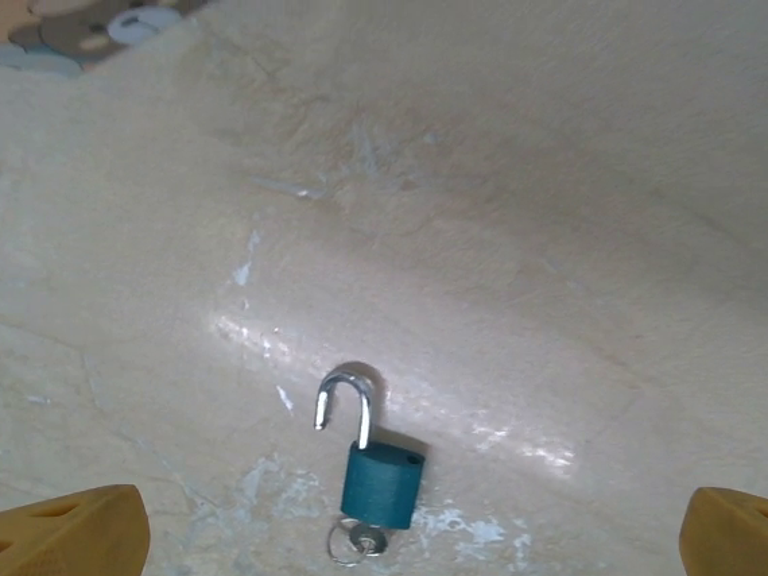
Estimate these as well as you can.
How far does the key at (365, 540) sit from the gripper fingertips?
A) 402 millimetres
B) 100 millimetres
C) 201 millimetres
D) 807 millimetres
B) 100 millimetres
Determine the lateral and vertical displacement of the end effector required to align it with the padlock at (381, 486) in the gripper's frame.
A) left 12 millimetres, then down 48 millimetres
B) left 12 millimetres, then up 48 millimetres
A) left 12 millimetres, then down 48 millimetres
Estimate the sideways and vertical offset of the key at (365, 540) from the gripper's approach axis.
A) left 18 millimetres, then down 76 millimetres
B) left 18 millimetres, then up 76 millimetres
A) left 18 millimetres, then down 76 millimetres
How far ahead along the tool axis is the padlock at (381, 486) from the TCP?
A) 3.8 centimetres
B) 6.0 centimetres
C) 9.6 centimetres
B) 6.0 centimetres
